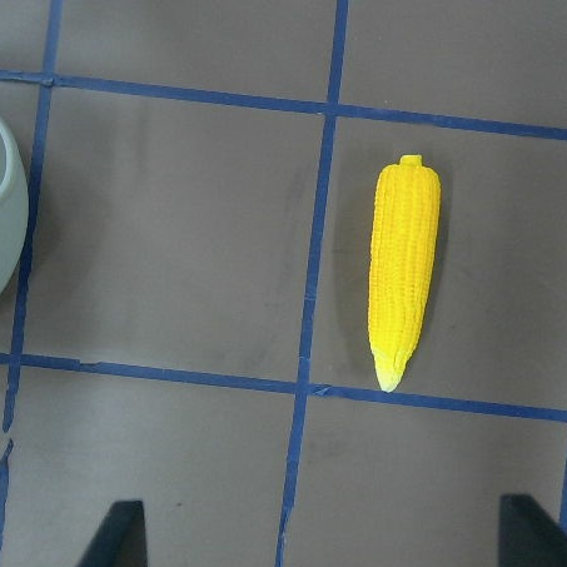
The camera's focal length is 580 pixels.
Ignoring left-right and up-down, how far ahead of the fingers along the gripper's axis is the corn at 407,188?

12.0 in

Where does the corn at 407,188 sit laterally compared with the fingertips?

right by 3.5 in

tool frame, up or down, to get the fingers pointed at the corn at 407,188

up

